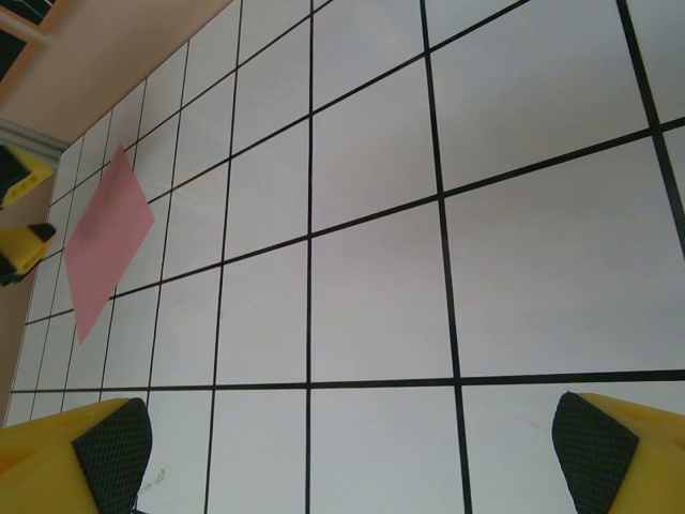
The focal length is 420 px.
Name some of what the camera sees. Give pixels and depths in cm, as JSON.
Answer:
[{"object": "sheet", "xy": [105, 240], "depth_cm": 52.7}]

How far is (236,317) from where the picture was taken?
0.33 meters

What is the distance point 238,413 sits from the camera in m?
0.30

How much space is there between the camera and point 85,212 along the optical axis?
596mm

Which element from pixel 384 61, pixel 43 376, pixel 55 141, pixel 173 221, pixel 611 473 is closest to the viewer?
pixel 611 473

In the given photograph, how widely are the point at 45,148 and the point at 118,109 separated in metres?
0.26

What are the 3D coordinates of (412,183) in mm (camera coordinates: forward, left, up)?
(250, -42, 46)

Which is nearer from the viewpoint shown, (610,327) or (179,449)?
(610,327)

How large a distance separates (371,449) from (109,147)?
1.854 feet

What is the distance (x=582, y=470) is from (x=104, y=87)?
736mm

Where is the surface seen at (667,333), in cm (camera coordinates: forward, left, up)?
(16.0, -12.4, -2.8)

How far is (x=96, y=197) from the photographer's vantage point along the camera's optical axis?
1.909ft

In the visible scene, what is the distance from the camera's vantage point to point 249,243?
33.7cm

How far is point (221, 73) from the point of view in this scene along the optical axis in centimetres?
43.0

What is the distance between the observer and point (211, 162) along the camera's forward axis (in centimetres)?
40.4

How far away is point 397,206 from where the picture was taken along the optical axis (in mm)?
254

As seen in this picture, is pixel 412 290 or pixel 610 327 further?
pixel 412 290

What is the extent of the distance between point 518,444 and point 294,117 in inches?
10.74
